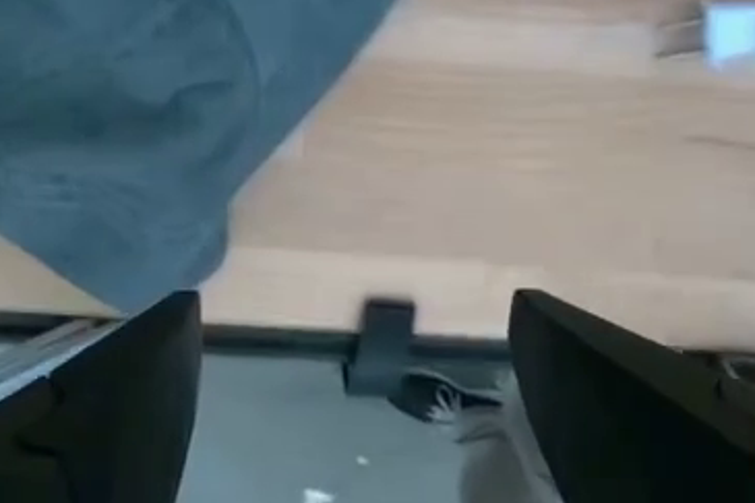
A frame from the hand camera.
Query: distance from fingertips to the point near column 81, row 42?
Result: About 5.4 in straight-line.
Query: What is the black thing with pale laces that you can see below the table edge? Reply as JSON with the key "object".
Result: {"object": "shoe"}
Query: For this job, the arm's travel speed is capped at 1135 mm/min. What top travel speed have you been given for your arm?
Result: 1135 mm/min
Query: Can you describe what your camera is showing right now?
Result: Between my two dark gripper fingers I see a pale wooden tabletop with a blue-grey fabric item on it, a black bracket-like piece at the table's edge, and a person's shoe on the grey floor below.
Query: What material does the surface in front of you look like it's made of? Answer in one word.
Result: Wood
